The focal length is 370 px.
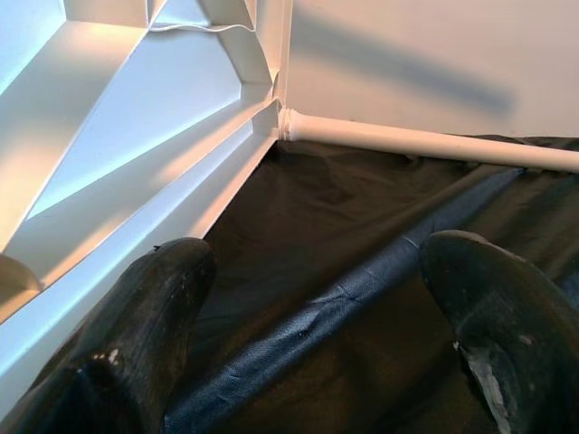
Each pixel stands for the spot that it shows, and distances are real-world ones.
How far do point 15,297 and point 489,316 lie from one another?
12.1 centimetres

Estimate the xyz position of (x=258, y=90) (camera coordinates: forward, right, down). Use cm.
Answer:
(40.1, -3.5, -13.3)

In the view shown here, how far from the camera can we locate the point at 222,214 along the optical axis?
0.290m

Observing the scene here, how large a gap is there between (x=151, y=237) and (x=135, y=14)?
0.144 meters

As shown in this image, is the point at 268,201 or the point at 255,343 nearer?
the point at 255,343

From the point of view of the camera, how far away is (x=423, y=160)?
0.458 m

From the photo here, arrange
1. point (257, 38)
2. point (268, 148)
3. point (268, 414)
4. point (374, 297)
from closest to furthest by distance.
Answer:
point (268, 414), point (374, 297), point (257, 38), point (268, 148)

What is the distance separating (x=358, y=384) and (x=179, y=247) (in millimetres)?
109

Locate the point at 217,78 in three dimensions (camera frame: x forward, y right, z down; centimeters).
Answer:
(32.3, -6.5, -11.8)

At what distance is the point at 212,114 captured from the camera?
0.326m

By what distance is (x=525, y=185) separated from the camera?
38.7 cm

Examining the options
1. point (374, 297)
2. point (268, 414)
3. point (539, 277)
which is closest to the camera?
point (539, 277)

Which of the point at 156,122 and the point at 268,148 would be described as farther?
the point at 268,148

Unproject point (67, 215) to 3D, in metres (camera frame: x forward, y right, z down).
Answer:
(0.152, -0.093, 0.002)

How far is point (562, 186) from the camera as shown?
388 mm

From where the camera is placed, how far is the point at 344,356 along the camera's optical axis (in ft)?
0.546

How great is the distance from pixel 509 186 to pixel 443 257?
0.355 meters

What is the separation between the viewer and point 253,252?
24.2 centimetres

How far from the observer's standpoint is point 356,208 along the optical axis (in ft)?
1.035

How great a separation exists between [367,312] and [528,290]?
0.135 metres

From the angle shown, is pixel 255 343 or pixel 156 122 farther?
pixel 156 122

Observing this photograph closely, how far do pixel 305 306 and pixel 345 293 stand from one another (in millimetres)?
26

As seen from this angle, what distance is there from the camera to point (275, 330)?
17.9 centimetres
